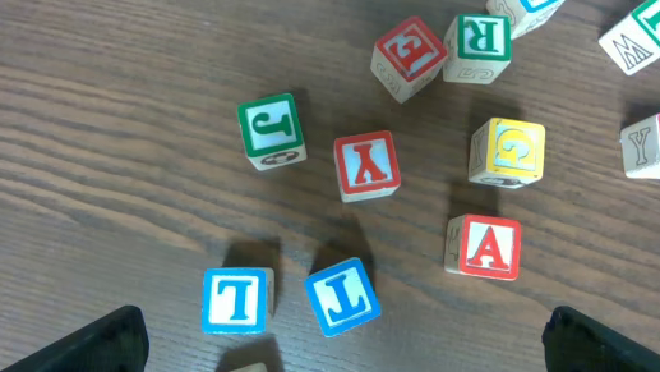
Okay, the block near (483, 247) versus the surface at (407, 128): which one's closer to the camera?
the block near (483, 247)
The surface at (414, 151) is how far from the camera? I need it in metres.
about 0.245 m
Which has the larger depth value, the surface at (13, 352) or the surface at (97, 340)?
the surface at (13, 352)
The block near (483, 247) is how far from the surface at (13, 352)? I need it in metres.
about 0.255 m
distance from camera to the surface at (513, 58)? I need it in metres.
about 0.254 m
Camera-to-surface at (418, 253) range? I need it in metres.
about 0.234 m
